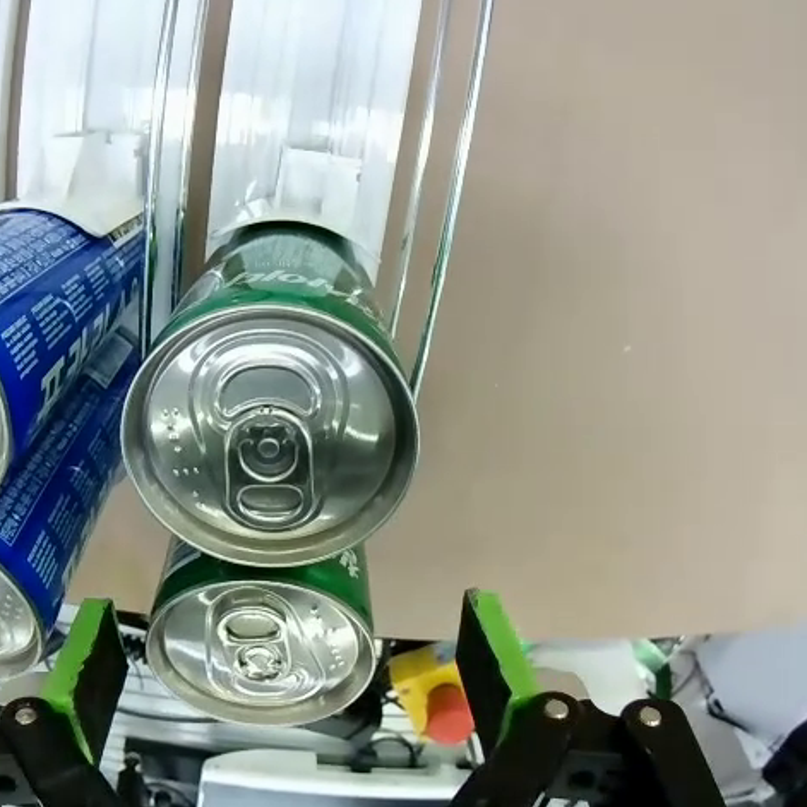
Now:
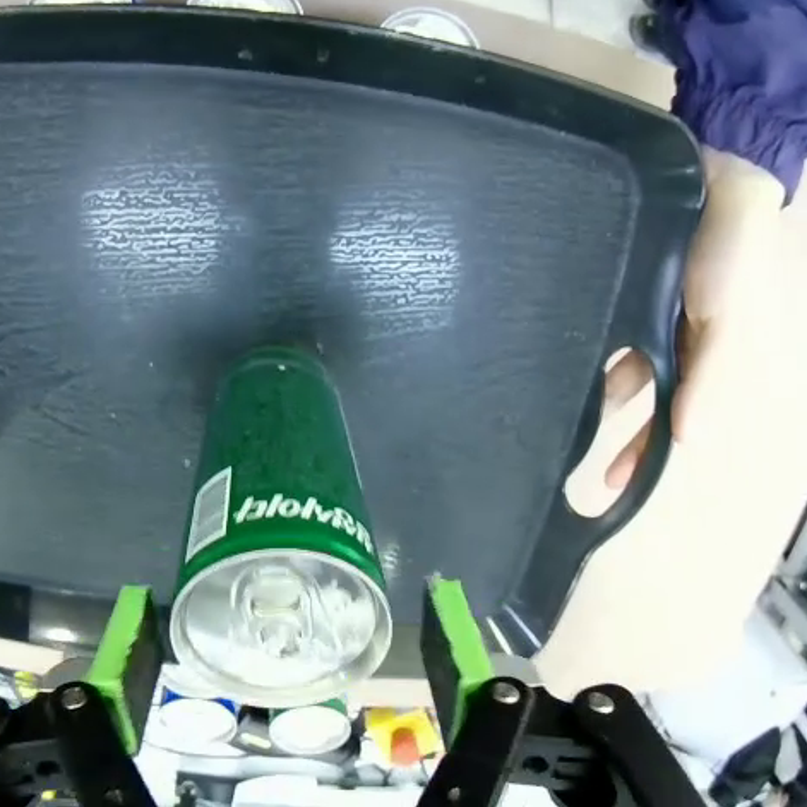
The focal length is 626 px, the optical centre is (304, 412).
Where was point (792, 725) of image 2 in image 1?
out of view
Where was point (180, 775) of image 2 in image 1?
[129, 743]
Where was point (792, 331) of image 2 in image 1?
out of view
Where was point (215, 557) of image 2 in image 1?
moved
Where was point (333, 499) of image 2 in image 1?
moved
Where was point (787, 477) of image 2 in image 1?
out of view
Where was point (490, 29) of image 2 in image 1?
out of view
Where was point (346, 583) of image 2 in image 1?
moved
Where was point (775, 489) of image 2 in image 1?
out of view
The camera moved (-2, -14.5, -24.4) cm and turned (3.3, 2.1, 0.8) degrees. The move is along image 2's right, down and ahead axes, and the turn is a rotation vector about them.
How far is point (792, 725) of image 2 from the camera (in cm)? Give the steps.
Match in image 1: out of view, so can't triangulate
Depth by eye ≈ 135.9 cm
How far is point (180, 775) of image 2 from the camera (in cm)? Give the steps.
Match in image 1: (129, 743)
Lens distortion: too large to triangulate
Depth by eye ≈ 82.5 cm
